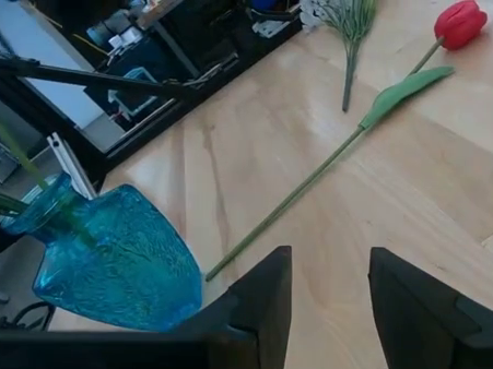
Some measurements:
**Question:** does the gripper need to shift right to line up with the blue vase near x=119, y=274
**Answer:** no

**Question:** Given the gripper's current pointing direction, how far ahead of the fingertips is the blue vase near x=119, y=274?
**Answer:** roughly 8.9 cm

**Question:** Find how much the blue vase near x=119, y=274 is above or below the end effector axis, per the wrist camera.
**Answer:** down 6.3 cm

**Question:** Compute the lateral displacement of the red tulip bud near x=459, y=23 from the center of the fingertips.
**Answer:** right 12.5 cm

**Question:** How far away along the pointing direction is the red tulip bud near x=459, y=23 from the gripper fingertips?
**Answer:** roughly 23.5 cm

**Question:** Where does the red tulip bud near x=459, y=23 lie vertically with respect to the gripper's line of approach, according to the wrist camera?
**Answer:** up 9.1 cm

